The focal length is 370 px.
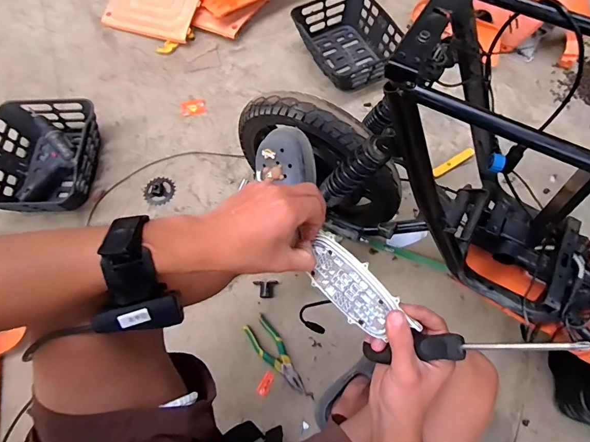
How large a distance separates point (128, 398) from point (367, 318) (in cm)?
25.8

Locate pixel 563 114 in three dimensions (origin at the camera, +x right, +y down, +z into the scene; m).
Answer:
(0.856, -0.340, 1.115)

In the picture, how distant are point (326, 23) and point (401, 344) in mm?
1199

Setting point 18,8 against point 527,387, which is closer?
point 527,387

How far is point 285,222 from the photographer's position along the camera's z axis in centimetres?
31.4

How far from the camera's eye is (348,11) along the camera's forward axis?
1219mm

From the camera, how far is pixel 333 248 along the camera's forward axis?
368 mm

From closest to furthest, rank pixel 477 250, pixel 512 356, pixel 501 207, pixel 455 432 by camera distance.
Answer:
1. pixel 455 432
2. pixel 501 207
3. pixel 477 250
4. pixel 512 356

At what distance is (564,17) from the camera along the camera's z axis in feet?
1.389

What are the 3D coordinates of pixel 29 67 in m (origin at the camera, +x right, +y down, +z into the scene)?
(-0.883, -0.515, 1.281)

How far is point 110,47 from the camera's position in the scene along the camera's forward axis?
1.295 metres

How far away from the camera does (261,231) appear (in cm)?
31.3

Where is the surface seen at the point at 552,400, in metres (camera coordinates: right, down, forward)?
(0.577, 0.402, 0.788)

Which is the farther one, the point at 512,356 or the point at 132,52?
the point at 132,52

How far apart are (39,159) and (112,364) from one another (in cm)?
96.9

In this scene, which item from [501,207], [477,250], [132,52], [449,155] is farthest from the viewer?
[132,52]

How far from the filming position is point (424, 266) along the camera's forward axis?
3.000ft

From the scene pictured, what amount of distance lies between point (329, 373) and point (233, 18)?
113.2 centimetres

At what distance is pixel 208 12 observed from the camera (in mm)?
1246

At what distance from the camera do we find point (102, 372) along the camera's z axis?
1.173 feet

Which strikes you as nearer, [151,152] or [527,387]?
[527,387]

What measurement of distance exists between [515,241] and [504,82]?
81.9 centimetres

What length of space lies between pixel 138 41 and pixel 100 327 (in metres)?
1.242
